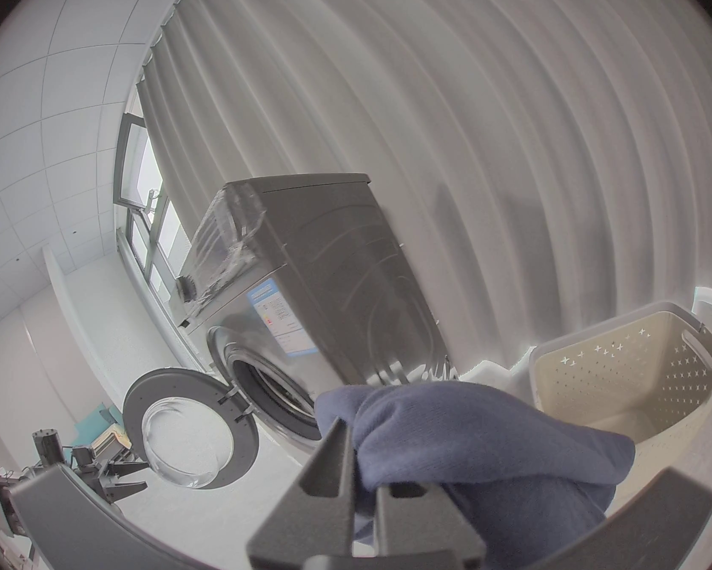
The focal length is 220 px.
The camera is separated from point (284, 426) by 54.9 cm.
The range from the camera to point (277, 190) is 28.4 cm.
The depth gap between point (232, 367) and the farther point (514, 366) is 22.1 cm.
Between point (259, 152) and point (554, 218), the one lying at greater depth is point (259, 152).
